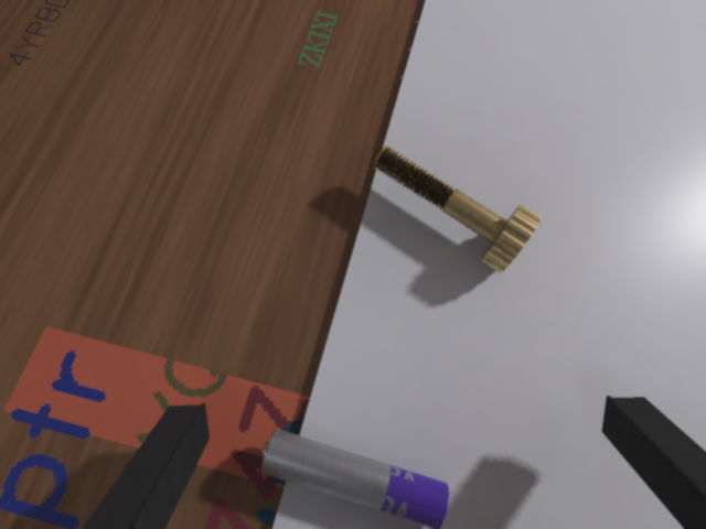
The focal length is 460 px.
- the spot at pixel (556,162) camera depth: 6.0 in.
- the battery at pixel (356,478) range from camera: 4.2 in.
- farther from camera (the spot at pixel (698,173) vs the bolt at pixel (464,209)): The spot at pixel (698,173).
